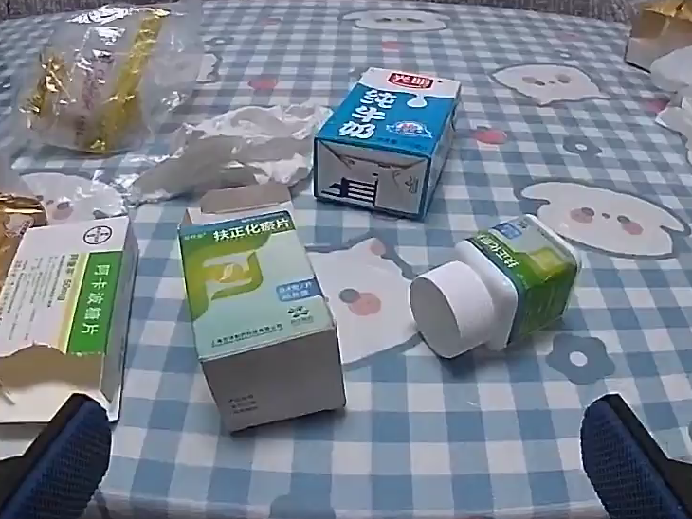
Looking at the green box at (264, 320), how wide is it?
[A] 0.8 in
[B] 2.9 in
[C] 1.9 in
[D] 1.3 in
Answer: [C] 1.9 in
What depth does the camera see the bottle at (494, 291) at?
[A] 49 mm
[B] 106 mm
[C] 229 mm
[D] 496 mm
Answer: [C] 229 mm
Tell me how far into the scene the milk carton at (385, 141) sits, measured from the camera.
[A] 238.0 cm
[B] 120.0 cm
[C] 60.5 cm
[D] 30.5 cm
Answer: [D] 30.5 cm
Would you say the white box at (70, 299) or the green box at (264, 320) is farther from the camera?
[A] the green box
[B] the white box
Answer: [B] the white box
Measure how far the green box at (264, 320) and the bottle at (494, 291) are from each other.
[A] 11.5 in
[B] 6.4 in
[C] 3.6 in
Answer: [C] 3.6 in
